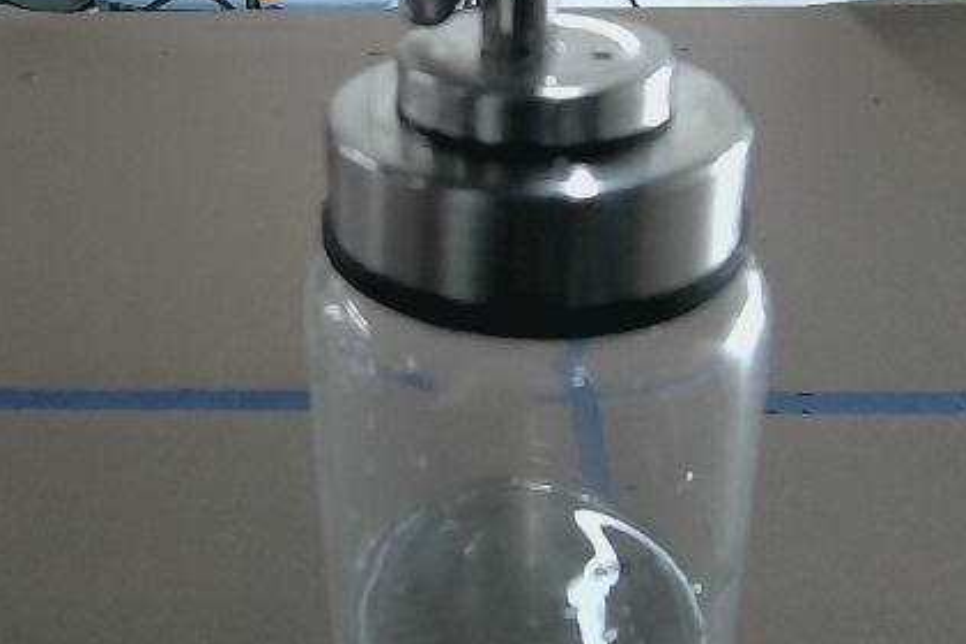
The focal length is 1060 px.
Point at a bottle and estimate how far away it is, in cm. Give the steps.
Location: (539, 323)
Opposite edges: (325, 211), (741, 211)
Apparent size = 741 - 325 = 416 px
Real size ~ 4.7 cm
Depth = focal length * real size / apparent size = 1060 * 4.7 / 416 = 12.0 cm
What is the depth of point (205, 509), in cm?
29.8
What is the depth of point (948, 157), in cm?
48.8
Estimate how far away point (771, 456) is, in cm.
31.3
